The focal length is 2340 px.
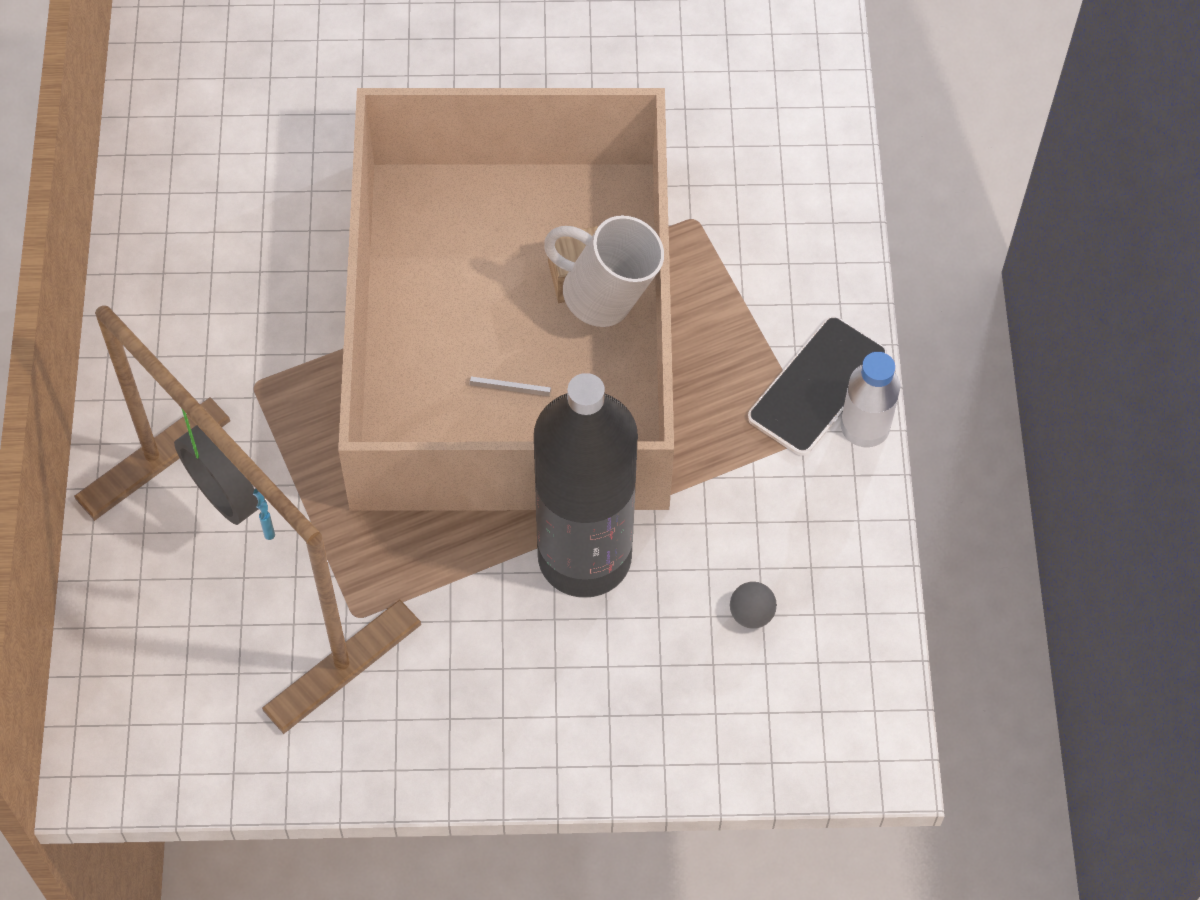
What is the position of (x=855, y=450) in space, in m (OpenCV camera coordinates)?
(0.244, 0.000, 2.227)

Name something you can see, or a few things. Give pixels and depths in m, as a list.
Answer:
- phone (812, 386): 2.249 m

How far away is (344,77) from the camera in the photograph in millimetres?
2429

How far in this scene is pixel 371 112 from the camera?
229.5cm

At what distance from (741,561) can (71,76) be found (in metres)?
0.80

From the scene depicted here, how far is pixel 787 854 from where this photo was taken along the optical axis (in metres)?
2.71

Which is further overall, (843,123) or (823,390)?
(843,123)

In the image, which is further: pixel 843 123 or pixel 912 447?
pixel 912 447

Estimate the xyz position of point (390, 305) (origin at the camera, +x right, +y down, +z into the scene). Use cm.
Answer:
(-20.6, -14.2, 229.4)

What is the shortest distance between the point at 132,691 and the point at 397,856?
2.227ft

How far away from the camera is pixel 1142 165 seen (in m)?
2.35

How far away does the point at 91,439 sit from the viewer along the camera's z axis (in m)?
2.23

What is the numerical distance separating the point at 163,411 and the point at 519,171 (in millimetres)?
437

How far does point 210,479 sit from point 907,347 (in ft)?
3.92

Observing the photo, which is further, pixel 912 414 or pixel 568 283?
pixel 912 414

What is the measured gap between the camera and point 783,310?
2300 millimetres

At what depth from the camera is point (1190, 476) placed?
7.176 ft

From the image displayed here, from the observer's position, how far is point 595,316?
2211 millimetres
